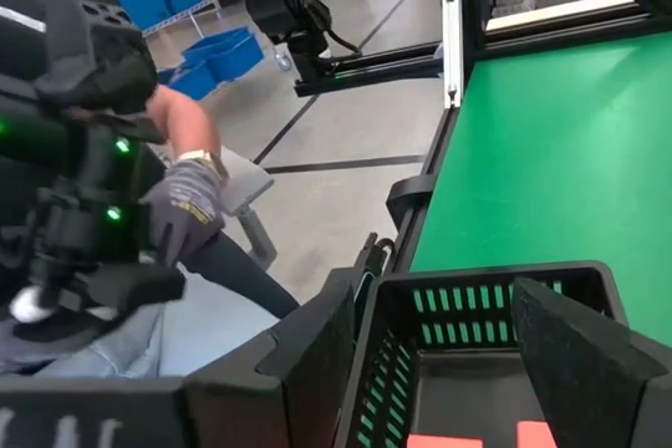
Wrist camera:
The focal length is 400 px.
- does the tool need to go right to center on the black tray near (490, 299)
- Yes
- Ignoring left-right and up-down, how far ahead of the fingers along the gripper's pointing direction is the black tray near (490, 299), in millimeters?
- ~86 millimeters
